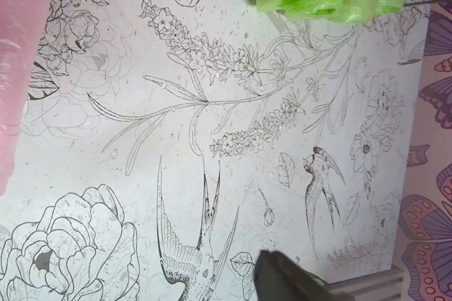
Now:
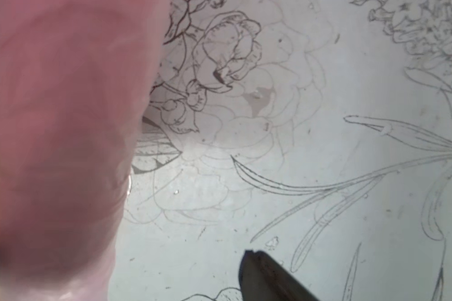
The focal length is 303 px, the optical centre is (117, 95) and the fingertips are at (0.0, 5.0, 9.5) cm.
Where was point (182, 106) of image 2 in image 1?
[58, 58]
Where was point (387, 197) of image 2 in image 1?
[170, 126]
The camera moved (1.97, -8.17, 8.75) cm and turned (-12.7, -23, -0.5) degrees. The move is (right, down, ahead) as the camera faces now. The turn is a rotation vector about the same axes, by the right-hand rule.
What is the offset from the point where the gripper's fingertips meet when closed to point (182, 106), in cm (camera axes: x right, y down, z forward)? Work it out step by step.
Match in image 1: (58, 58)
Lens distortion: small
Corrected for the turn = (58, 58) rotated by (12.7, 23, 0.5) degrees = (183, -14)
Shift in y = -14 - 106 = -120 px
Pixels from centre = -14 - 95 = -109 px
Depth = (focal length * move down - pixels from centre * move ahead) / shift = (303 * (-8.17) - (-109) * 8.75) / (-120) = (-2475.51 - (-953.75)) / (-120) = -1521.76 / (-120) = 12.7 cm
Right of the camera = (x - centre x) * depth / focal length = (182 - 117) * 12.7 / 303 = 2.7 cm
Down from the camera = (y - centre y) * depth / focal length = (106 - 95) * 12.7 / 303 = 0.5 cm
Offset = (right, down, depth) - fingertips = (2.7, 0.5, 12.7) - (0.0, 5.0, 9.5) = (2.7, -4.5, 3.2) cm
If I closed now, would that point be between the fingertips? no
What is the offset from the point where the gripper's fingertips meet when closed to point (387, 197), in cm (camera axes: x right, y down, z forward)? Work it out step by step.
Match in image 1: (170, 126)
Lens distortion: small
Corrected for the turn = (170, 126) rotated by (12.7, 23, 0.5) degrees = (314, 58)
Shift in y = 58 - 197 = -139 px
Pixels from centre = 58 - 95 = -37 px
Depth = (focal length * move down - pixels from centre * move ahead) / shift = (303 * (-8.17) - (-37) * 8.75) / (-139) = (-2475.51 - (-323.75)) / (-139) = -2151.76 / (-139) = 15.5 cm
Right of the camera ≈ 13.9 cm
Down from the camera ≈ 4.9 cm
Offset = (right, down, depth) - fingertips = (13.9, 4.9, 15.5) - (0.0, 5.0, 9.5) = (13.9, -0.1, 6.0) cm
If I closed now, would that point be between the fingertips? no
